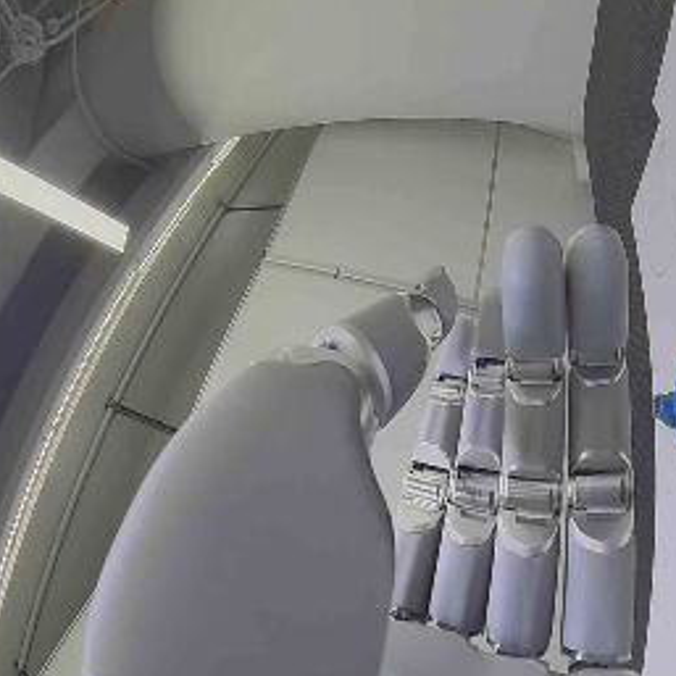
**need distance point (80, 369) to point (106, 114)
[feet]**
About 3.4 ft.

**distance camera point (40, 409)
[feet]**
About 4.0 ft.

**What's the distance to point (177, 188) from the camera position, in feet?**
About 5.6 ft.

**Which one's nearer, point (640, 377) or point (106, 114)?**
Point (640, 377).

**Next, the distance between point (177, 188) and point (380, 182). [feet]**
About 3.4 ft.

**Give me the range from the camera to point (53, 514). [feet]**
About 4.5 ft.

**Point (80, 369): more than 9 ft from the lens or not? Reply YES or NO.**
NO.

